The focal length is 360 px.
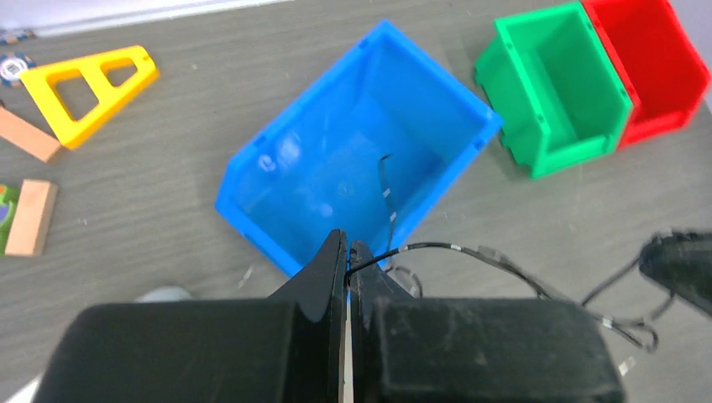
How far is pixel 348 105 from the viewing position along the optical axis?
0.418 meters

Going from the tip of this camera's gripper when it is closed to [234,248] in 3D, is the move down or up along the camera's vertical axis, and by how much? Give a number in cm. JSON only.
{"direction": "down", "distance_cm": 3.1}

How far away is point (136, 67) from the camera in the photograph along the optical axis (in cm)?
41.5

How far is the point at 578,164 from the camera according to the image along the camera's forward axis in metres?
0.467

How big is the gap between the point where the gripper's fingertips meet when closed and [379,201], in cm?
27.3

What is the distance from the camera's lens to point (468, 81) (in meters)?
0.473

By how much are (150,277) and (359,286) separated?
0.357 metres

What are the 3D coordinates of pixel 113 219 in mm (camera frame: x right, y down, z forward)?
(-255, 18, 379)

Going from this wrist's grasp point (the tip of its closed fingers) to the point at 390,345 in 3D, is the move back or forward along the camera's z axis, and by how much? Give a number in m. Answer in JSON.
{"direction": "back", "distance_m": 0.117}

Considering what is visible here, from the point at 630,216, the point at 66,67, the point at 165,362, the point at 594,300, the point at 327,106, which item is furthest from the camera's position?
the point at 630,216

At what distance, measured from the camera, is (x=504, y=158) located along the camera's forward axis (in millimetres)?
455

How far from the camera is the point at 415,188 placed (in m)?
0.428

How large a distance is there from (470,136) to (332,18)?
9.65 inches

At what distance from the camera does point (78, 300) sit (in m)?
0.359

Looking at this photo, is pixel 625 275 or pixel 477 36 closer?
pixel 625 275

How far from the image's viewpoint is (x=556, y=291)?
42.6 centimetres

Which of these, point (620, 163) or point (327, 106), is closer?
point (327, 106)

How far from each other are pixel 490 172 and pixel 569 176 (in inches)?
4.24

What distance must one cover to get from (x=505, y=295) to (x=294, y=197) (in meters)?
0.266

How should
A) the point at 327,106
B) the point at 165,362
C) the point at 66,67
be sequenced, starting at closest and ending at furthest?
the point at 165,362 < the point at 327,106 < the point at 66,67

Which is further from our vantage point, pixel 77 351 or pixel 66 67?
pixel 66 67

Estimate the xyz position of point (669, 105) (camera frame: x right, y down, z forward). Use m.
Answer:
(0.410, -0.127, 0.470)

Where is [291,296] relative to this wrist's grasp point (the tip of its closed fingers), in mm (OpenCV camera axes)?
(-11, 3, -67)

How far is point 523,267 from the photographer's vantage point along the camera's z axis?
1.409 feet

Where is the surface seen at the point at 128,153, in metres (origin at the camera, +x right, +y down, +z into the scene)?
(-0.251, -0.054, 0.397)

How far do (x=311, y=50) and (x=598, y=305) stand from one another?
1.532 ft

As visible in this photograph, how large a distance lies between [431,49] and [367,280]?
1.483 feet
